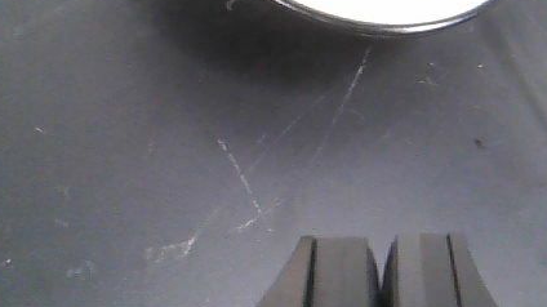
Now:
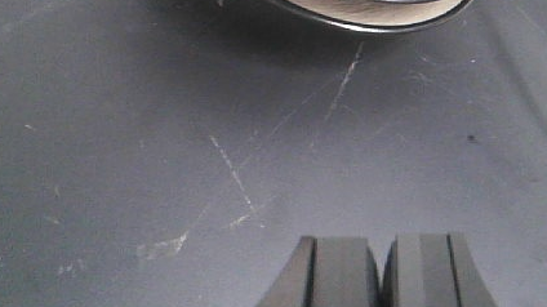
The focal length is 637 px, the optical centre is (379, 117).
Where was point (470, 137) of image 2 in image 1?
[477, 142]
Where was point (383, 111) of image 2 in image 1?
[390, 115]
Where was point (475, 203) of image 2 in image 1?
[482, 207]
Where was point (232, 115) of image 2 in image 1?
[240, 119]
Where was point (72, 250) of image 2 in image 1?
[81, 253]
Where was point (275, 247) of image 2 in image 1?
[282, 250]
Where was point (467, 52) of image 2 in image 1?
[474, 57]
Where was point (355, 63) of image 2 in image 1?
[362, 68]
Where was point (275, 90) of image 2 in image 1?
[283, 94]
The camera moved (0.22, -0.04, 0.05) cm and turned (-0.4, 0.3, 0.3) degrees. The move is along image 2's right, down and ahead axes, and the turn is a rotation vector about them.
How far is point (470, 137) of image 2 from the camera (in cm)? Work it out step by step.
Same point in image 1: (477, 142)
Lens distortion: small
With the camera's turn undone = (477, 142) rotated by (0.4, -0.3, -0.3) degrees = (474, 137)
Disparity in x = 474 - 470 = 4 px, too small to triangulate
Depth by eye ~ 41.1 cm
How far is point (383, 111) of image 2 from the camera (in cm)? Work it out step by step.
Same point in image 1: (390, 115)
Lens distortion: small
With the camera's turn undone = (390, 115) rotated by (0.4, -0.3, -0.3) degrees = (387, 111)
Disparity in x = 387 - 383 = 4 px, too small to triangulate
Depth by eye ~ 39.3 cm
